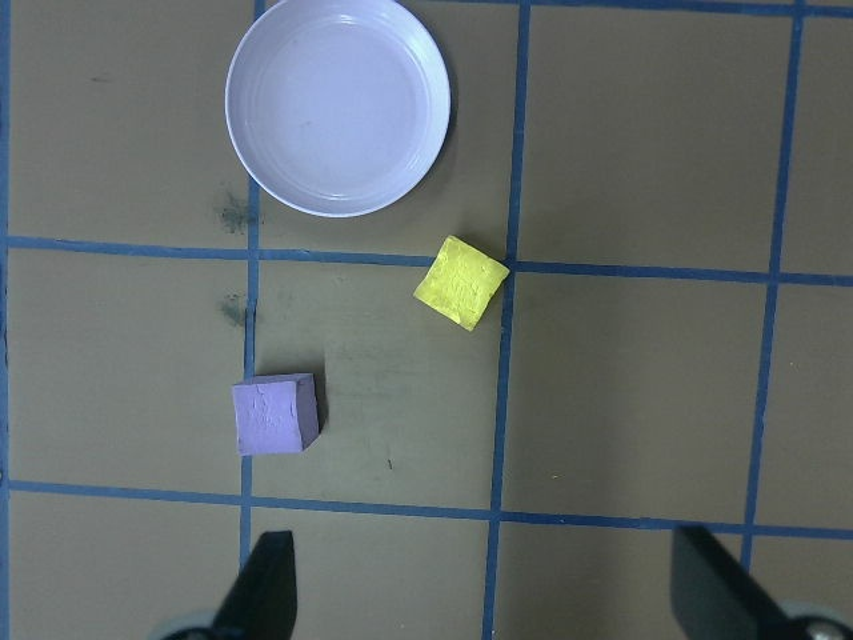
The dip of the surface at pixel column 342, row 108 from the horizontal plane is 1 degree.
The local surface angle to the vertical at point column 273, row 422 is 88 degrees.
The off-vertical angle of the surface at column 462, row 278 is 89 degrees.
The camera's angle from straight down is 5 degrees.
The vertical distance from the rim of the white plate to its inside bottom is 0.02 metres.
